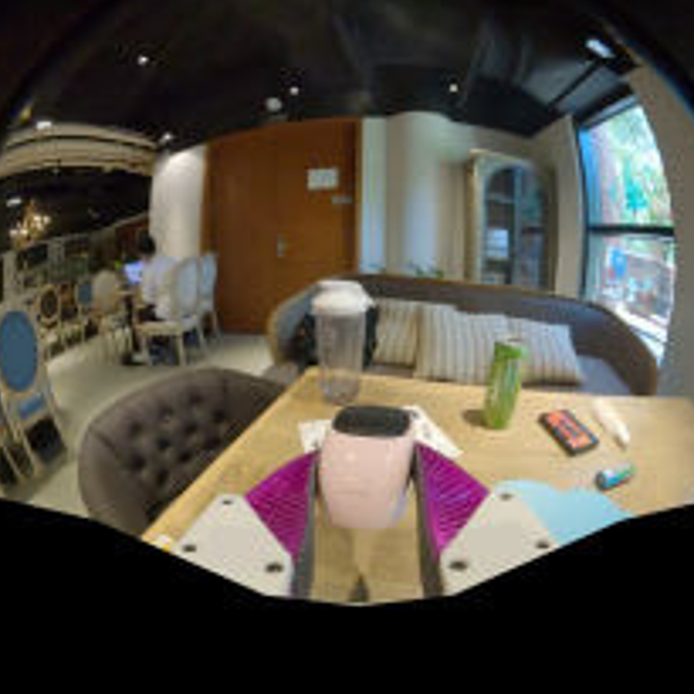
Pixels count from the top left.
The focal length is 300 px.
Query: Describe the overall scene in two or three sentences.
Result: The scene is an indoor seating area that looks like a café or lounge, with a wooden table in front of a sofa with striped cushions. Several items sit on the table near the gripper, and a person is seated at another table in the background. There is a door in the far wall and a large window on the right.
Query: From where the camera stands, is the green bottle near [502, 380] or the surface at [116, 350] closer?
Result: Of the two, the green bottle near [502, 380] and the surface at [116, 350], the one nearest the camera is the green bottle near [502, 380].
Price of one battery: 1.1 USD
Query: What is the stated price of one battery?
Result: 1.1 USD
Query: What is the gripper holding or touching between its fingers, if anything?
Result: A pale pink rounded object with a dark top
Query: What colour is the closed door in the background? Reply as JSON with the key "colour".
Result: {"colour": "brown"}
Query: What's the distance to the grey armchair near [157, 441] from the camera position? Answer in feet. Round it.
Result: The distance from the camera to the grey armchair near [157, 441] is 2 ft.
